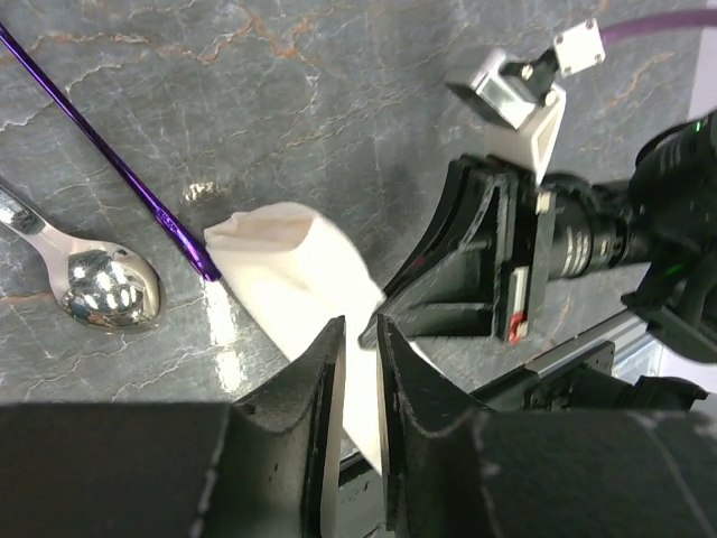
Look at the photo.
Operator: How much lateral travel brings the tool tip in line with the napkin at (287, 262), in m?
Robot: left 0.037 m
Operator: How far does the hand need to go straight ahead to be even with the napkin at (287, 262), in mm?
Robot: about 61 mm
